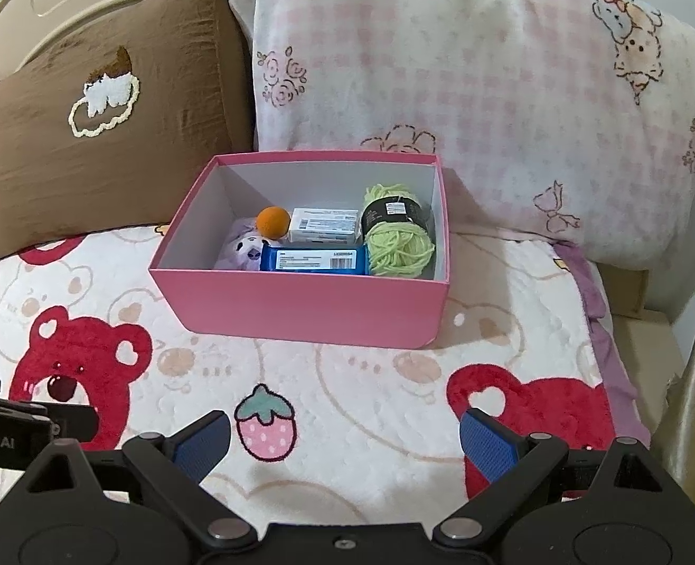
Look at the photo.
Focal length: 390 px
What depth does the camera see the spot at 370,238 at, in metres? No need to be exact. 0.42 m
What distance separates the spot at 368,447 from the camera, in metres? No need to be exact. 0.33 m
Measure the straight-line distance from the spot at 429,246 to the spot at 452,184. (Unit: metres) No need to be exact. 0.10 m
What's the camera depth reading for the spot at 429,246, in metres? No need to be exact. 0.43 m
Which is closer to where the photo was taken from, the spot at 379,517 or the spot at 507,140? the spot at 379,517
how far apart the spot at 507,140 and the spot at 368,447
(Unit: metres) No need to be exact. 0.37 m
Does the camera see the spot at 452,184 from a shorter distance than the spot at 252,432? no
